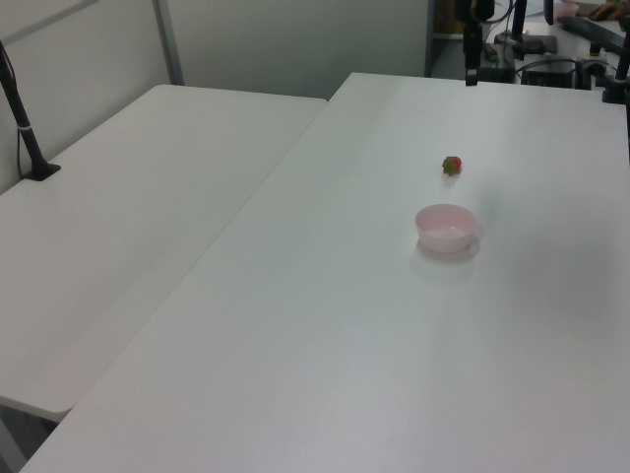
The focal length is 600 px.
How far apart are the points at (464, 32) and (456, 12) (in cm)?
4.1
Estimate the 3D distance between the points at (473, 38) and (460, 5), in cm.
6.7
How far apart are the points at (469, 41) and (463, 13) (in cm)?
5.5
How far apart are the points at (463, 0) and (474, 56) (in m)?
0.15
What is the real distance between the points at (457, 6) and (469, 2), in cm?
2.6
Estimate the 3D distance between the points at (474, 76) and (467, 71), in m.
0.02
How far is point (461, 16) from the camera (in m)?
1.08
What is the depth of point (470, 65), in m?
1.09
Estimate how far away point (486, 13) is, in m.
1.07
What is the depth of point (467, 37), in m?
1.07
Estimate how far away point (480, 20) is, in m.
1.07
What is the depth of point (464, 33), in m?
1.11
